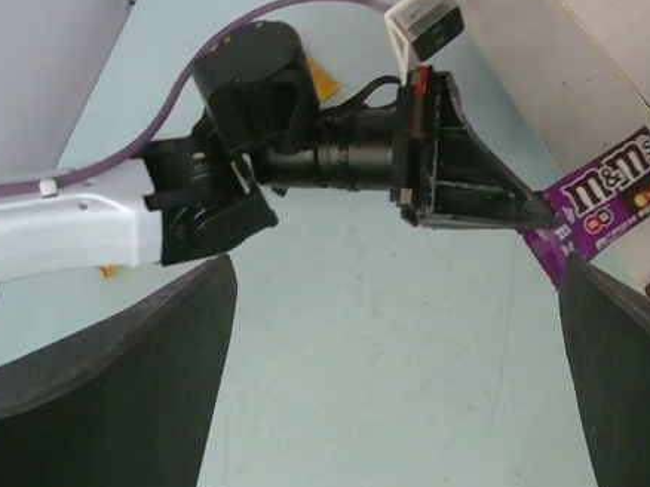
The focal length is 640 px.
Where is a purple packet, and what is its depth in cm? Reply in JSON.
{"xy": [629, 181], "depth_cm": 41.3}
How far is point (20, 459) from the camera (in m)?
0.063
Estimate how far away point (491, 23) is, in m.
0.624
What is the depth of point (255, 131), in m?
0.404
